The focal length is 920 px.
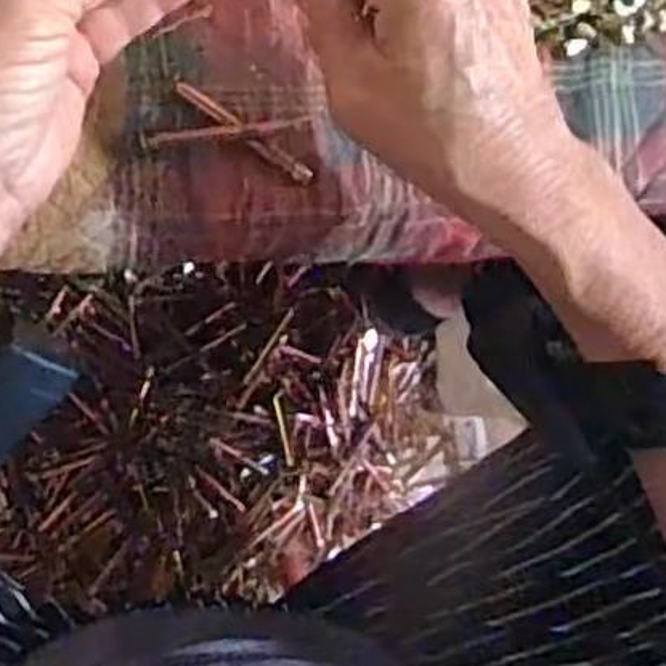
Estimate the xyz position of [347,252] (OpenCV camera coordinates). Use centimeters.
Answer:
(0.7, -4.0, 45.6)

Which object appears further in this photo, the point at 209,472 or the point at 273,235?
the point at 209,472

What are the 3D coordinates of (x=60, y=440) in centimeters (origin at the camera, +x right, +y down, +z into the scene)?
(-21.7, 8.6, 72.2)

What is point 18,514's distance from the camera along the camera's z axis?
0.771m

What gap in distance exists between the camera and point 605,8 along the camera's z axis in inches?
17.02

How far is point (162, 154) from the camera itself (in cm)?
39.4

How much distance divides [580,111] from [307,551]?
0.514 m

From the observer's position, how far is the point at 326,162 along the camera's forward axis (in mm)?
410

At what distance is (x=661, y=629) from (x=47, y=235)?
1.080 ft

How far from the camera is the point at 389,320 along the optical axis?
81.3 cm

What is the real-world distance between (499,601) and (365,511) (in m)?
0.398

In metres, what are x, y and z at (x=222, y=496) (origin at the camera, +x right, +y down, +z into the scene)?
(-0.090, 0.133, 0.748)

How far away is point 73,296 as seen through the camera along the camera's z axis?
27.40 inches

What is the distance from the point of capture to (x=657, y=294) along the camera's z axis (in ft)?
1.057

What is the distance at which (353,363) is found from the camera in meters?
0.813

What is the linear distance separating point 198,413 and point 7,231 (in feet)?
1.391

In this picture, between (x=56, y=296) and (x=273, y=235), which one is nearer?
(x=273, y=235)

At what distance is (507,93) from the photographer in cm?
30.4

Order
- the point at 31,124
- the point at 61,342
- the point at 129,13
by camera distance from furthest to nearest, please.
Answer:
the point at 61,342
the point at 129,13
the point at 31,124

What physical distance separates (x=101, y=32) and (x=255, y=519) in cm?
53.3

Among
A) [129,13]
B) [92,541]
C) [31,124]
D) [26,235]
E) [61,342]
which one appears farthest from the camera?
[92,541]

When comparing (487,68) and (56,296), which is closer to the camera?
(487,68)

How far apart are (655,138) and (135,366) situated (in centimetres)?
40.8
